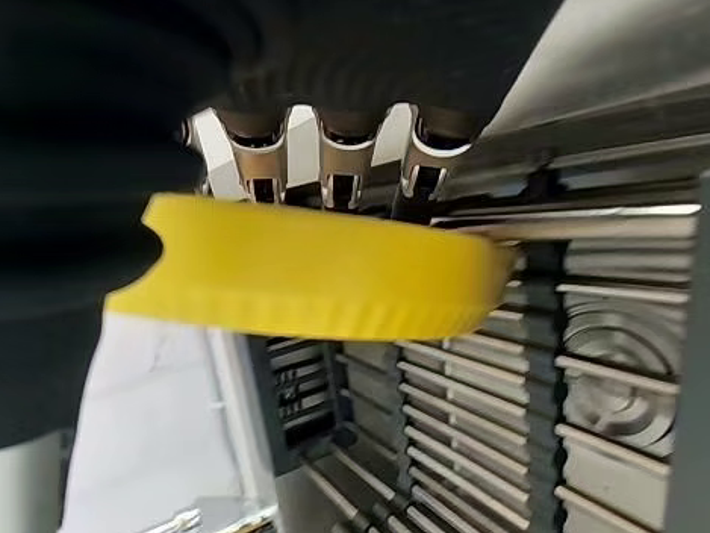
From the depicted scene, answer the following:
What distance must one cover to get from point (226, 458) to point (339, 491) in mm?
235

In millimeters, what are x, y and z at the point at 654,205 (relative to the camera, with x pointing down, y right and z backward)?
(-15, 77, -138)

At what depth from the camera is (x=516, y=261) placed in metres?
0.180

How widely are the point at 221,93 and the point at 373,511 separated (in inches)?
12.23

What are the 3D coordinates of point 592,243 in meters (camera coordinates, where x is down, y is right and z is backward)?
(-0.007, 0.074, -0.163)

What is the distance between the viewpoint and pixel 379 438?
346mm

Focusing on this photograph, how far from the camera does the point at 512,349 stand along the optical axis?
0.201 metres

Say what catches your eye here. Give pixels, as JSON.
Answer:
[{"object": "yellow plate", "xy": [317, 285]}]

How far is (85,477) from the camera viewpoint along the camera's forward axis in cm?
44.2

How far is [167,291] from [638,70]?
14.4cm

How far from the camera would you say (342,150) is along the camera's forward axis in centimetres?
15.3

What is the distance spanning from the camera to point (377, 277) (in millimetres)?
144

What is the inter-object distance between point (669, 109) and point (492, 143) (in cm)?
6.0

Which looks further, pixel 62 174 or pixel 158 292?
pixel 158 292

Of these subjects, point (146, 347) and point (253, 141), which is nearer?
point (253, 141)

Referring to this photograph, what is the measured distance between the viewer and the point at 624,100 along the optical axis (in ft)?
0.493

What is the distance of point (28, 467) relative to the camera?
56 millimetres

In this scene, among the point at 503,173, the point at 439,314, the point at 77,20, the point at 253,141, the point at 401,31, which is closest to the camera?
the point at 77,20
